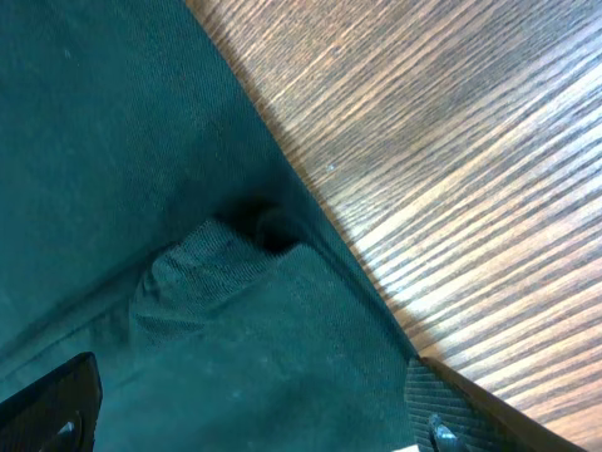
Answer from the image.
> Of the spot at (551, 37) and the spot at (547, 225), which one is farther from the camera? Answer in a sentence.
My answer is the spot at (547, 225).
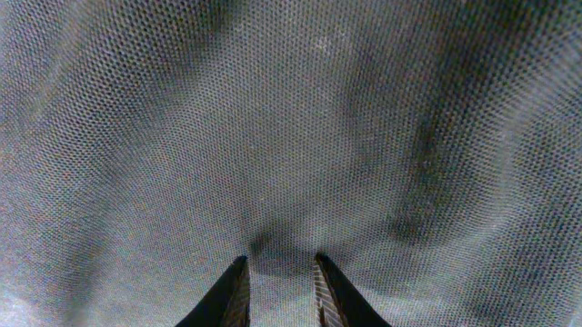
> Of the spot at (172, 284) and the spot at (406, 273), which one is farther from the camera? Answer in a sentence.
My answer is the spot at (172, 284).
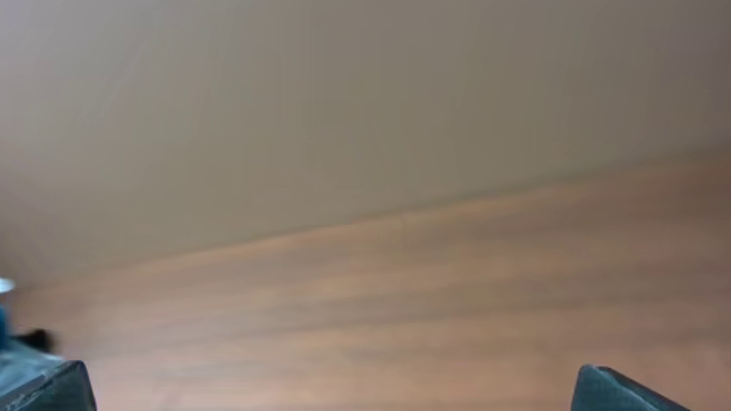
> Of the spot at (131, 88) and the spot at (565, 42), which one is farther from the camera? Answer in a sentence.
My answer is the spot at (131, 88).
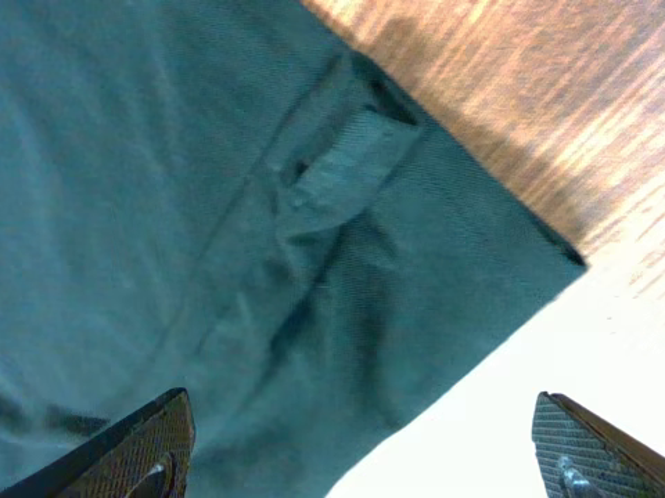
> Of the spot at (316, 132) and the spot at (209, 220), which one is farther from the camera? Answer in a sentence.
My answer is the spot at (209, 220).
